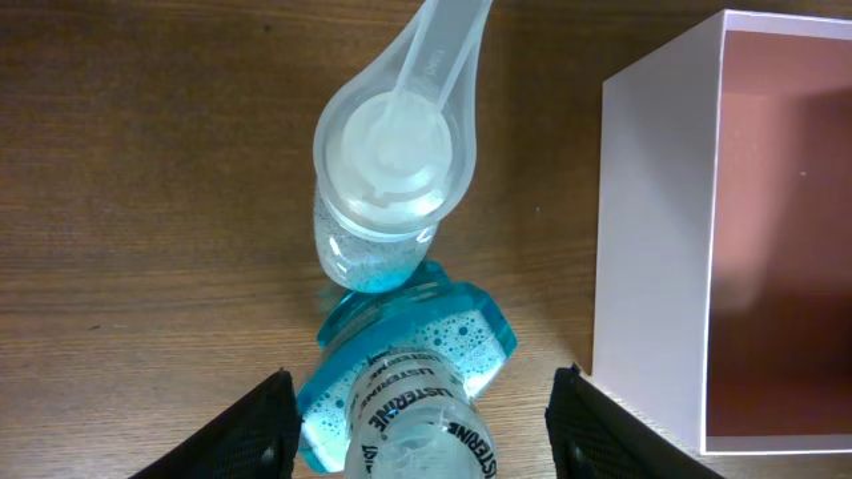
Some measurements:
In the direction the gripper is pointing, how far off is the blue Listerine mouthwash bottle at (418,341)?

27 mm.

